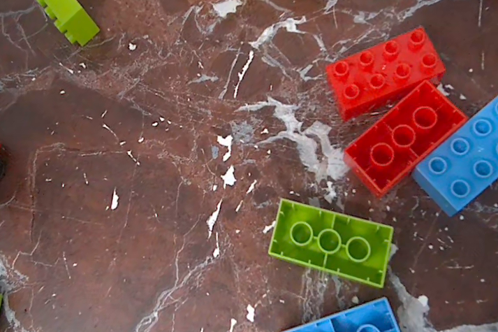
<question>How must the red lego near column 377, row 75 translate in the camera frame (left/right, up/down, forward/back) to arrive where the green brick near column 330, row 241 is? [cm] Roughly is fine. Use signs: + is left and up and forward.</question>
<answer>(+3, -9, -2)</answer>
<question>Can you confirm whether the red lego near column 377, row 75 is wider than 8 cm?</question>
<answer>No.</answer>
